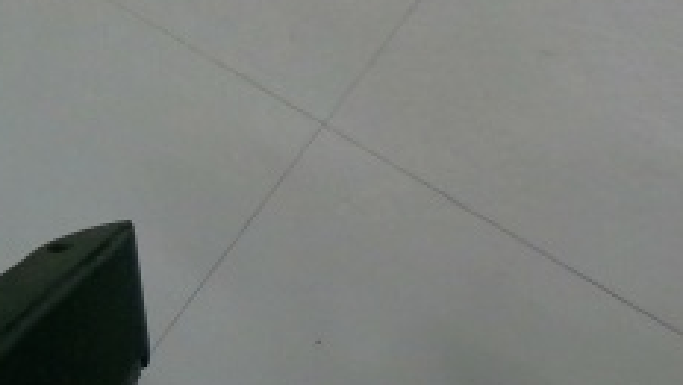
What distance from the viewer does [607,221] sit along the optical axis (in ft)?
0.540

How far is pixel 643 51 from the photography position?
0.594ft

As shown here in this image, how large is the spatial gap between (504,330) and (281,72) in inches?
3.84

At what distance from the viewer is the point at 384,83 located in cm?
18.6

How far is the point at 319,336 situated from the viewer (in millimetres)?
162

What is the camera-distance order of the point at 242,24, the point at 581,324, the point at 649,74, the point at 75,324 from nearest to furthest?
the point at 75,324 < the point at 581,324 < the point at 649,74 < the point at 242,24

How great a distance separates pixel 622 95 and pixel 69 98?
16.1 centimetres

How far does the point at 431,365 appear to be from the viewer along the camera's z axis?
15.7 cm

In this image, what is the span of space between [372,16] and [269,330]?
9.8 centimetres

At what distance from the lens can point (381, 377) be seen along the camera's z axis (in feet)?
0.515

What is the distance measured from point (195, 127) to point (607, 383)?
13.0 centimetres

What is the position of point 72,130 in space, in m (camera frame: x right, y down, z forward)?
(-0.077, -0.018, 0.191)

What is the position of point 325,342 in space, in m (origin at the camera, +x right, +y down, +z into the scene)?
(-0.004, 0.038, 0.162)

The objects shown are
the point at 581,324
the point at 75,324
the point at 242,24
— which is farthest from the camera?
the point at 242,24

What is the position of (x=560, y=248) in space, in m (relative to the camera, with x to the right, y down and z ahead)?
(0.058, 0.015, 0.164)

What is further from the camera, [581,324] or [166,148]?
[166,148]

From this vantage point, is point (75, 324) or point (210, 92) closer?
point (75, 324)

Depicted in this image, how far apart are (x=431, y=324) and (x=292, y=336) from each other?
35mm

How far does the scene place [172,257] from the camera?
0.174 meters

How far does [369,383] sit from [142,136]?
9.5cm

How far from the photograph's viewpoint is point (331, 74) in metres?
0.189

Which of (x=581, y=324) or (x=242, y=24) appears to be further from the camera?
(x=242, y=24)

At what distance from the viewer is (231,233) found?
0.175m
